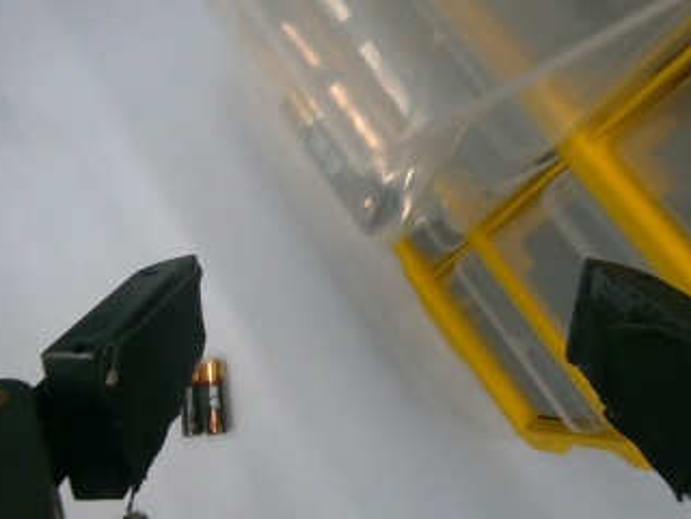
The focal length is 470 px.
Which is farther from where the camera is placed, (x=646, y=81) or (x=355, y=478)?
(x=355, y=478)

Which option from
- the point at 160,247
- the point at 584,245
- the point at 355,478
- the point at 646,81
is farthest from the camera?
the point at 160,247

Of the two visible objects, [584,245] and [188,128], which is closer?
[584,245]

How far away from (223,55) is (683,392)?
0.427 m

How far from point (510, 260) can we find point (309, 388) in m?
0.174

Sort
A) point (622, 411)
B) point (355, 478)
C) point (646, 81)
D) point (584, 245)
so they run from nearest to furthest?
1. point (622, 411)
2. point (646, 81)
3. point (584, 245)
4. point (355, 478)

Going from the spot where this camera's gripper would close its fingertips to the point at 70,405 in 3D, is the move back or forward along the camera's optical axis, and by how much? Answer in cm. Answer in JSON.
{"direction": "back", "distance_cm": 4.7}

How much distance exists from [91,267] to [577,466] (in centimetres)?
39.1

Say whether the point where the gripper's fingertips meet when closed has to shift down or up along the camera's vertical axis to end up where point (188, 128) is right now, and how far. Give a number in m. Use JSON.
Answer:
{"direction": "up", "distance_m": 0.115}

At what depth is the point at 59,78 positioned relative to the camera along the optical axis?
1.270 feet

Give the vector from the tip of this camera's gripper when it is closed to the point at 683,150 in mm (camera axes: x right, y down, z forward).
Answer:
(100, -41, 37)

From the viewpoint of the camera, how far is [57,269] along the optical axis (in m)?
0.343

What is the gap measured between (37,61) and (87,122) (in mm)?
73

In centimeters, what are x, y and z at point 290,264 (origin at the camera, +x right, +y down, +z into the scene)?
(-4.3, 0.4, 36.6)

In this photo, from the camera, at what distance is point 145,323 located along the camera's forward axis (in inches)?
2.91

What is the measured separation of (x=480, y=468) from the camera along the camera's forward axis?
34.0 cm

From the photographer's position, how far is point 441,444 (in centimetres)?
34.1

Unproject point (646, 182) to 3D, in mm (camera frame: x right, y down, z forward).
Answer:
(103, -26, 161)

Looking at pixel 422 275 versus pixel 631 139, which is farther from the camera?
pixel 422 275

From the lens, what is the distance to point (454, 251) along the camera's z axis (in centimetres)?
28.5

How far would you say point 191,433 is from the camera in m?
0.311

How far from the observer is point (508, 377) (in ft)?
1.082

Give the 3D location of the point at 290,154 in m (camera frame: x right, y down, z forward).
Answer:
(-0.046, -0.088, 0.394)

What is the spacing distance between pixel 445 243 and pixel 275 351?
5.98 inches

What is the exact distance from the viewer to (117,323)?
7.0cm

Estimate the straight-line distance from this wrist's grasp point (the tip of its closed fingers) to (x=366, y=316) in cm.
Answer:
25.2

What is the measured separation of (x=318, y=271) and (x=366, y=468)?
14.7 cm
